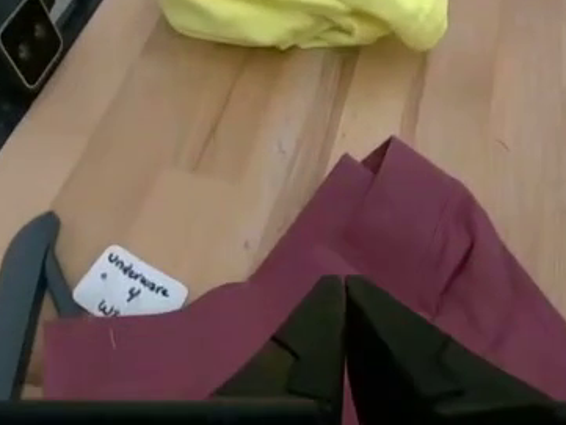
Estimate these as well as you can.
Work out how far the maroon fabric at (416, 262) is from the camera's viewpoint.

approximately 26.3 cm

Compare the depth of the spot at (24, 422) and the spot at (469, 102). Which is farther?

the spot at (469, 102)

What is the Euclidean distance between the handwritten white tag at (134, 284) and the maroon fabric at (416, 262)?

approximately 14.6 cm

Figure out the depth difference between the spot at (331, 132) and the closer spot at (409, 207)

approximately 4.2 cm

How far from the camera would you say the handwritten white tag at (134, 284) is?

approximately 26.0 cm

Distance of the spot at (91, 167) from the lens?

approximately 29.3 cm

